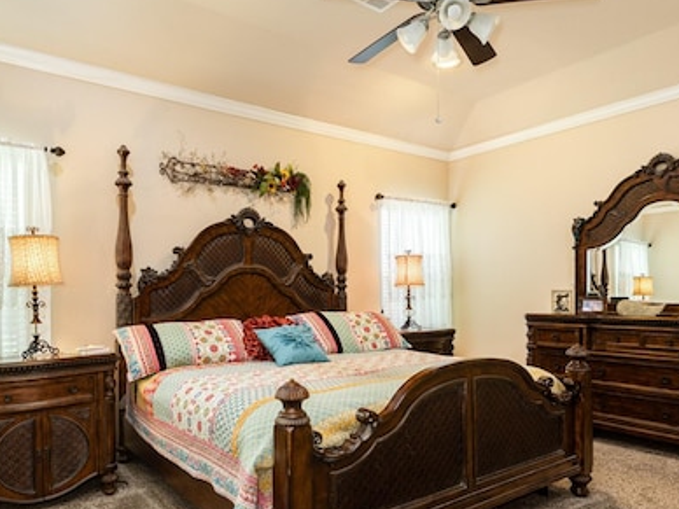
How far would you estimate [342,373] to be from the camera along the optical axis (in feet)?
9.85

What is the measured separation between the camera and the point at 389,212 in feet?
17.9

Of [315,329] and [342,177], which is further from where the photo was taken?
[342,177]

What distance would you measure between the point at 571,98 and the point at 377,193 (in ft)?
6.41

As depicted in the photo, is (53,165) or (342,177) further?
(342,177)

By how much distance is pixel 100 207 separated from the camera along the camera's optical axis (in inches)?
146

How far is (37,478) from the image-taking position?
272 cm

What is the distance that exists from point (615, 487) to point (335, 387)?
79.2 inches

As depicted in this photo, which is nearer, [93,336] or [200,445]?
[200,445]

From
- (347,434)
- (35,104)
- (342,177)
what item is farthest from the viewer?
(342,177)

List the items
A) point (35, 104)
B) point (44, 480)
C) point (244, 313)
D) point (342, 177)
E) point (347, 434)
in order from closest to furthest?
point (347, 434) → point (44, 480) → point (35, 104) → point (244, 313) → point (342, 177)

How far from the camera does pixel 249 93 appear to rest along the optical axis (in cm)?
442

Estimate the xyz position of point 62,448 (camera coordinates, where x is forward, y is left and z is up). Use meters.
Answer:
(2.84, 1.63, -1.14)

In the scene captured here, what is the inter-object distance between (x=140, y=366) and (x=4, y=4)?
238cm

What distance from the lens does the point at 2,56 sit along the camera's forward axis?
3379 mm

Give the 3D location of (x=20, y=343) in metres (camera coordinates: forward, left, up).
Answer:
(3.24, 2.11, -0.59)

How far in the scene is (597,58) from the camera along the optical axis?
443cm

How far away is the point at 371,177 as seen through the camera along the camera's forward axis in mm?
5418

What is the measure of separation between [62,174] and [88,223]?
14.8 inches

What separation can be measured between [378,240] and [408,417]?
3234 mm

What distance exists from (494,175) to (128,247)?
3867mm

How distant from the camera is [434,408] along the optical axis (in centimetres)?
236

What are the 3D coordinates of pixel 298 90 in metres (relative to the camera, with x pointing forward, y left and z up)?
(4.55, 0.37, 1.42)
